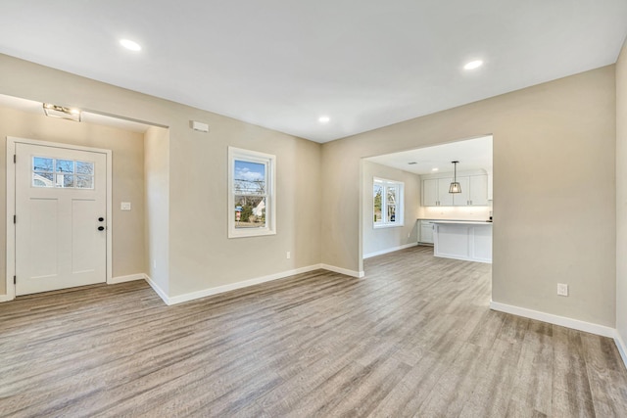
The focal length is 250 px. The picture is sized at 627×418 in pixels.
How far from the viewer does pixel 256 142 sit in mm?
4176

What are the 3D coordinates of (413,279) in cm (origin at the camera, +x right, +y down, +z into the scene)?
(180, 127, 450)

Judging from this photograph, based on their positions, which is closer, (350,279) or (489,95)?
(489,95)

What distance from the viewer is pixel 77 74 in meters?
2.61

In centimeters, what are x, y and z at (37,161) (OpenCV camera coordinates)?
(-400, -70, 363)

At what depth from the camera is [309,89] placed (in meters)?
2.91

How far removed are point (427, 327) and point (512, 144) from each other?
2.32m

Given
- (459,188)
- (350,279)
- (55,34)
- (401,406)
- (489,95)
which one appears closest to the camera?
(401,406)

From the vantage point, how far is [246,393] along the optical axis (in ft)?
5.69

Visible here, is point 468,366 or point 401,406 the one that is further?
point 468,366

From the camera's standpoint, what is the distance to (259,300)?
3.46 m

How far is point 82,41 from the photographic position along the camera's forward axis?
82.3 inches

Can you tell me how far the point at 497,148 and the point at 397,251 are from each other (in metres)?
4.97

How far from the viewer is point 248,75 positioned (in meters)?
2.62

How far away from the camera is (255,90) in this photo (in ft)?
9.64

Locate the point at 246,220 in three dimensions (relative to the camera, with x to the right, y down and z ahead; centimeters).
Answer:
(-113, 20, 421)

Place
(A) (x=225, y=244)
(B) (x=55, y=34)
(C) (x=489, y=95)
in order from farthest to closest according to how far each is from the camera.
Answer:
(A) (x=225, y=244) → (C) (x=489, y=95) → (B) (x=55, y=34)

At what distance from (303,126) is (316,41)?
84.1 inches

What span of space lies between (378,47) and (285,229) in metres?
3.22

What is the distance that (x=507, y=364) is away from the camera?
2039mm

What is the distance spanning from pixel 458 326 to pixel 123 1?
4.02 metres

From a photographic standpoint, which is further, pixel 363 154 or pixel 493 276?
pixel 363 154

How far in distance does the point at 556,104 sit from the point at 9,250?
275 inches
